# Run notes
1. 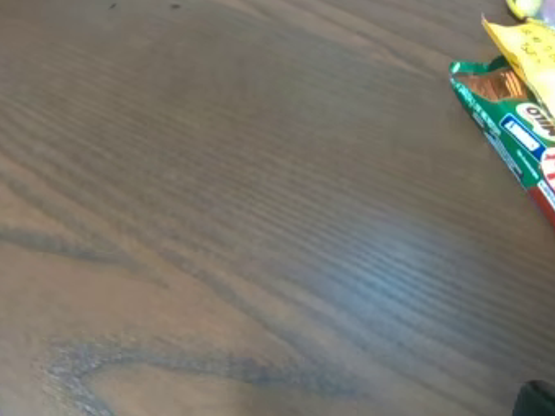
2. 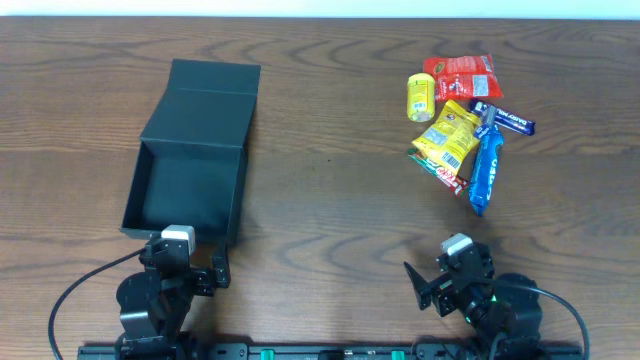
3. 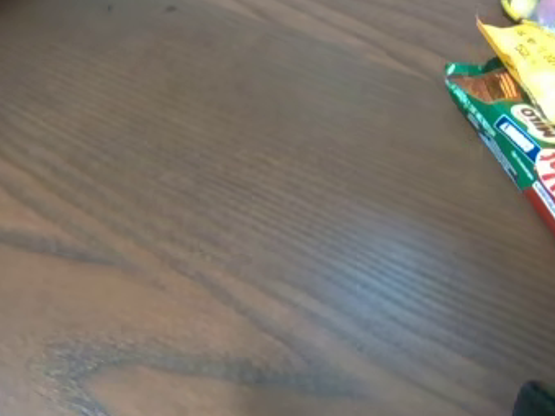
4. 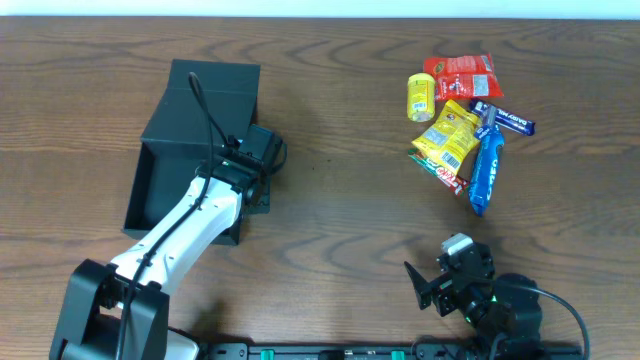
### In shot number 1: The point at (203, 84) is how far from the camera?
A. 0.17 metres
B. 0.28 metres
B. 0.28 metres

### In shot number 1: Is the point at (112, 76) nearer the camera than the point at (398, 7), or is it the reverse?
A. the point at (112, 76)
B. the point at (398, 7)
A. the point at (112, 76)

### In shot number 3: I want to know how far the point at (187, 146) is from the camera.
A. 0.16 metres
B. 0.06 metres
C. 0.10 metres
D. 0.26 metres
D. 0.26 metres

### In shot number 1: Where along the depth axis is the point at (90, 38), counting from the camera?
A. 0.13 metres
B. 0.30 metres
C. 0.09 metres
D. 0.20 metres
B. 0.30 metres

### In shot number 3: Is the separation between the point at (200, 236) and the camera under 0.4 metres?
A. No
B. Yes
B. Yes

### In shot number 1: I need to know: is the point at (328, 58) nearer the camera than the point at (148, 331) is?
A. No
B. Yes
A. No

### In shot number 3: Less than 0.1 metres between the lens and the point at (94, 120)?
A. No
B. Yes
A. No

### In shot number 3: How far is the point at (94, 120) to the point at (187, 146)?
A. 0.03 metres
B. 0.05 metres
B. 0.05 metres

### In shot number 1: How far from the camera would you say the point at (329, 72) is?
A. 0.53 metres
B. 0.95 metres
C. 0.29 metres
C. 0.29 metres

